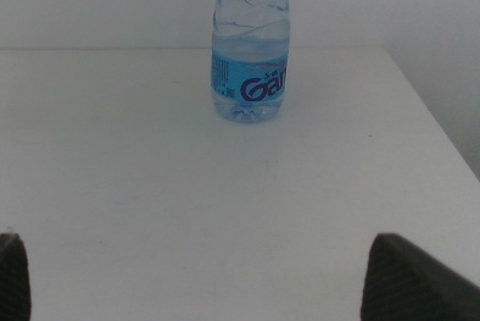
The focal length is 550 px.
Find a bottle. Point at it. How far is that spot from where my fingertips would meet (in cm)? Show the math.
Where the fingertips would meet: at (194, 279), depth ≈ 11.9 cm
Bottle: at (250, 36), depth ≈ 44.0 cm
Forward = object depth − fingertip depth = 44.0 − 11.9 = 32.1 cm
Right of the fingertips ≈ 6.5 cm
Down from the fingertips ≈ -10.8 cm
Straight-line distance = √(forward² + right² + down²) = √(32.1² + 6.5² + (-10.8)²) = 34.5 cm
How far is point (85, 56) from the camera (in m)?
0.615
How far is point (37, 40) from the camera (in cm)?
62.6
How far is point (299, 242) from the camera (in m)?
0.353
